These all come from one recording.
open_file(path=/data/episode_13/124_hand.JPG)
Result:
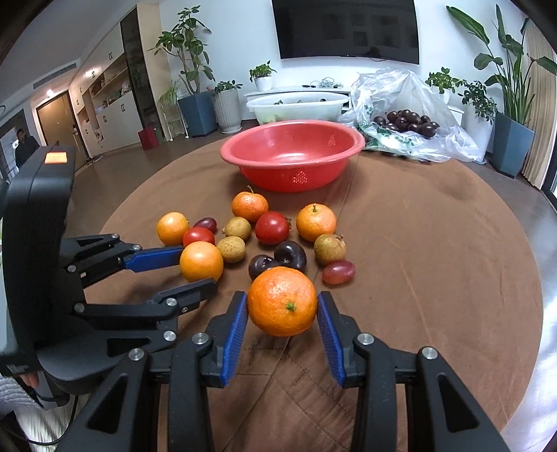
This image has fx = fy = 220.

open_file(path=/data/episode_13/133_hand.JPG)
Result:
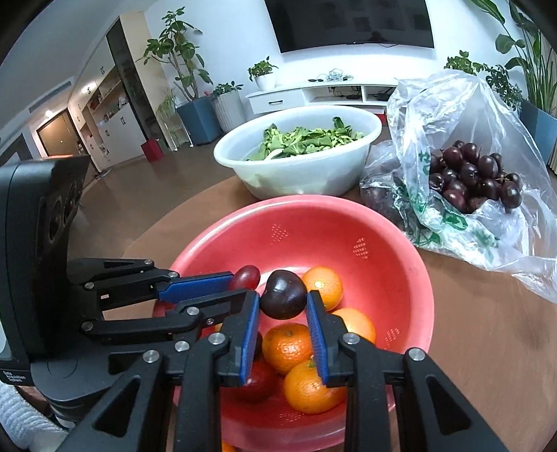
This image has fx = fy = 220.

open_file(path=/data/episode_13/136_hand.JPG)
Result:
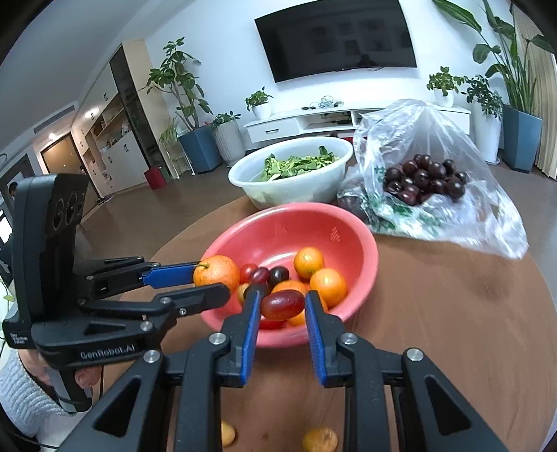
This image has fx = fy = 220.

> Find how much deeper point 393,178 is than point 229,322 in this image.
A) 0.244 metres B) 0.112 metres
A
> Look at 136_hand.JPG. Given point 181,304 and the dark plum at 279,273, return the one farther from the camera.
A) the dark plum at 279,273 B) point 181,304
A
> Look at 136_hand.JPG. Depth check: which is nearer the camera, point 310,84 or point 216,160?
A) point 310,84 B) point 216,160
A
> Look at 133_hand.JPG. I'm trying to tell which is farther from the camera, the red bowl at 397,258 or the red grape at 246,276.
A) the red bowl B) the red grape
B
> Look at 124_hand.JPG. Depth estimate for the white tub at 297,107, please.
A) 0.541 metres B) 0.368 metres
B
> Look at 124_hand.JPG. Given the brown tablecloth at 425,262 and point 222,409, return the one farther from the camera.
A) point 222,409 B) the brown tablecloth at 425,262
B
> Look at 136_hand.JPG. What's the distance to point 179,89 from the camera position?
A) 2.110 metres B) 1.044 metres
A
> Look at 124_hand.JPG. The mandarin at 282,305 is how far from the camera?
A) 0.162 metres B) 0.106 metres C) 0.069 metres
B
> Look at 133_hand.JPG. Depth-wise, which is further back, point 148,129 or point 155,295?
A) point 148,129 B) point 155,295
A
